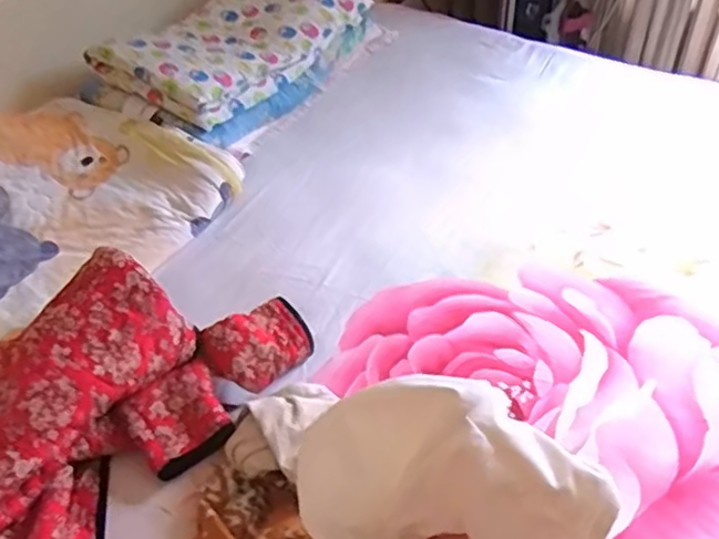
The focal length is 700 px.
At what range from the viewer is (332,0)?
1.575 meters

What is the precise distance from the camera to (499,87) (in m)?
1.608

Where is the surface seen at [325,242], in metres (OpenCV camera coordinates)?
(-0.061, -0.047, 1.253)

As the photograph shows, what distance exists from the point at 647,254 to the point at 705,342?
0.203 m

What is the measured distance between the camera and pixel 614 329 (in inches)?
42.04

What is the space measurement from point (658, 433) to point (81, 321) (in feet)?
2.610

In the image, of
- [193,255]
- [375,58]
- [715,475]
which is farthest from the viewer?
[375,58]

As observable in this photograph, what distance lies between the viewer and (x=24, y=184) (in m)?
1.275

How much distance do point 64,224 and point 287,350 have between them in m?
0.508

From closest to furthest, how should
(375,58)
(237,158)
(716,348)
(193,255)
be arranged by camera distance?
1. (716,348)
2. (193,255)
3. (237,158)
4. (375,58)

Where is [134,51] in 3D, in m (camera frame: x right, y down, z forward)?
(-0.451, -0.438, 1.432)

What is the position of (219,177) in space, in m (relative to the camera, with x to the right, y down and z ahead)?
(-0.255, -0.167, 1.293)

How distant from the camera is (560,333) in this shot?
107.1cm

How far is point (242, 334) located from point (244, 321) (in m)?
0.026

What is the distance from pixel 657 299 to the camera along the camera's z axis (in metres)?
1.120

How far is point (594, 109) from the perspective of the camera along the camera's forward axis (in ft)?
5.015

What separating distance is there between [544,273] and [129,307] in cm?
65.4

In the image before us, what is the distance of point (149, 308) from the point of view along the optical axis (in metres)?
0.986

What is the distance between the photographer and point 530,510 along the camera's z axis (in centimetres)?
31.6

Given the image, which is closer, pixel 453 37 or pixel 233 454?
pixel 233 454

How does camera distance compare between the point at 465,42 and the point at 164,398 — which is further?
the point at 465,42

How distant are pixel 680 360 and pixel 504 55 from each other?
948 millimetres

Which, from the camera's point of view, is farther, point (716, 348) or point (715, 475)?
point (716, 348)
